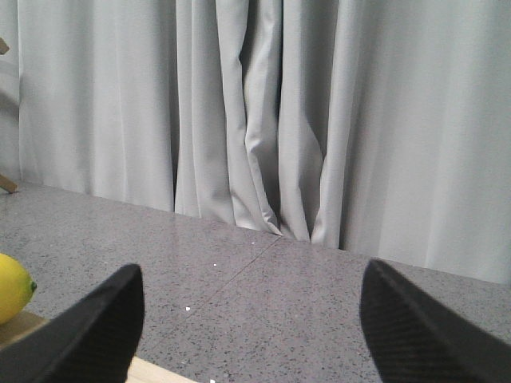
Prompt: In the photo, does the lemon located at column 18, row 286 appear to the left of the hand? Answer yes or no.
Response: yes

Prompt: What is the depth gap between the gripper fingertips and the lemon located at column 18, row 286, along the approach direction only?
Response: roughly 15.4 cm

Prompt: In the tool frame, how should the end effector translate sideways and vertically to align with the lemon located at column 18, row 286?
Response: left by 17.8 cm; down by 10.6 cm

